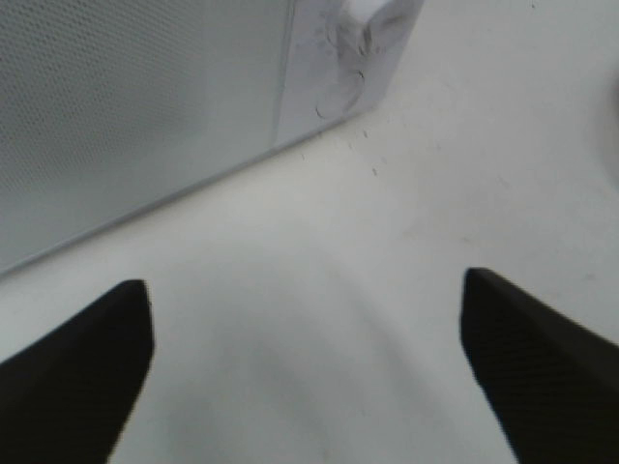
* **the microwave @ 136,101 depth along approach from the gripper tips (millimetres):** 112
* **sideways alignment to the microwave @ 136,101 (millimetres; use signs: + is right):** -73
